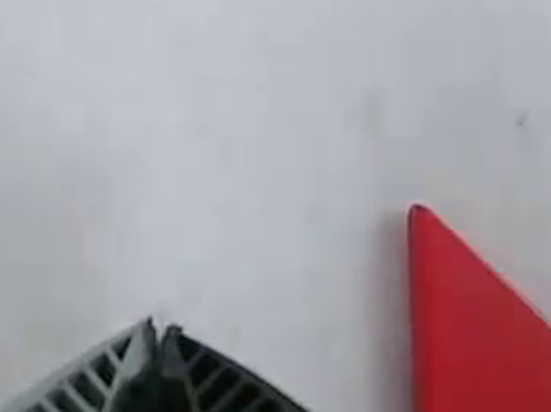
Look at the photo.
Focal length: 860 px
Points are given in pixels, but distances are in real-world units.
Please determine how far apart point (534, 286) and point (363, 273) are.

3.0 centimeters

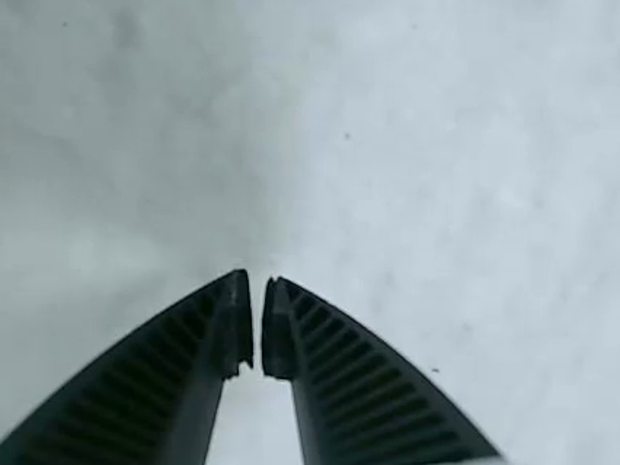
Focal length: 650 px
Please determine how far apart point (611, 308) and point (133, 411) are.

9.9 centimeters

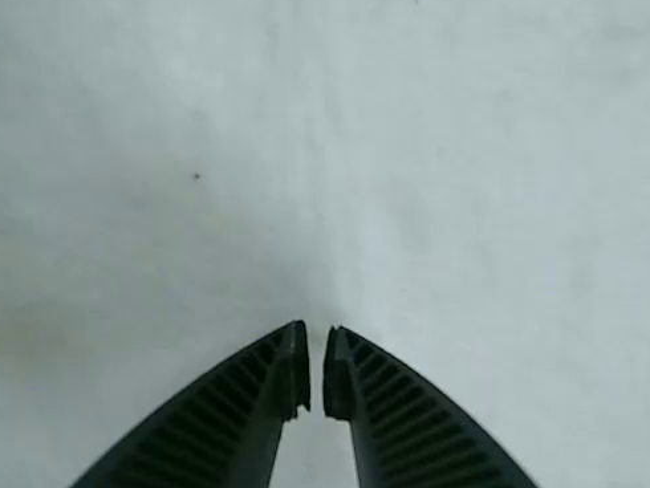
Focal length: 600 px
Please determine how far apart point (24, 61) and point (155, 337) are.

6.0 centimeters

